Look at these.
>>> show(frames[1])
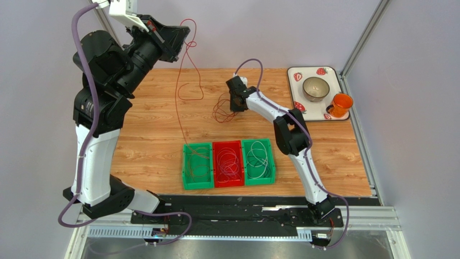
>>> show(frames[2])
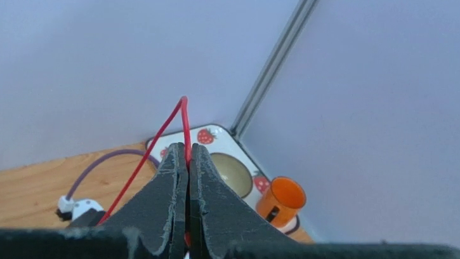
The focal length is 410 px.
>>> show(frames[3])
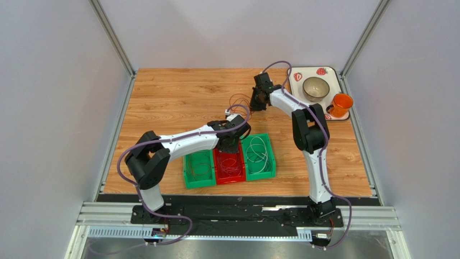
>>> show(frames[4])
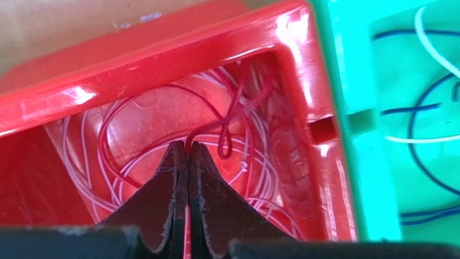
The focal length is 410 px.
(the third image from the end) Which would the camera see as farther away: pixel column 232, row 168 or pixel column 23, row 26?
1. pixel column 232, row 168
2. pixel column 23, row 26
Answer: 1
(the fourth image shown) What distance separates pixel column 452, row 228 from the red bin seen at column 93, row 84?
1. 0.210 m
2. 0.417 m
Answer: 1
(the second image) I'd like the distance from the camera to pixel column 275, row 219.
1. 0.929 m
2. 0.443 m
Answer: 1
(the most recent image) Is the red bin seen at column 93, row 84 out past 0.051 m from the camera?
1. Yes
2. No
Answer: 1
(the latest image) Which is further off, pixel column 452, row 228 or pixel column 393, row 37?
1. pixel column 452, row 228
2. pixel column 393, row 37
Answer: 1
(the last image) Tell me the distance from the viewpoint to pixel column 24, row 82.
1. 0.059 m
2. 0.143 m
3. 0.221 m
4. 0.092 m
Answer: 2
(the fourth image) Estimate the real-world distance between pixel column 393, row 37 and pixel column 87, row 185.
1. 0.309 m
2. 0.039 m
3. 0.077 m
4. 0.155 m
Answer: 4
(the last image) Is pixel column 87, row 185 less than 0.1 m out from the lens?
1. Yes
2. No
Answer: 2
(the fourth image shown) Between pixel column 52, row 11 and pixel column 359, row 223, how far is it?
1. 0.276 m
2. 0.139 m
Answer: 2
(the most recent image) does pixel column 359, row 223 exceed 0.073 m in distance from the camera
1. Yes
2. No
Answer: 1
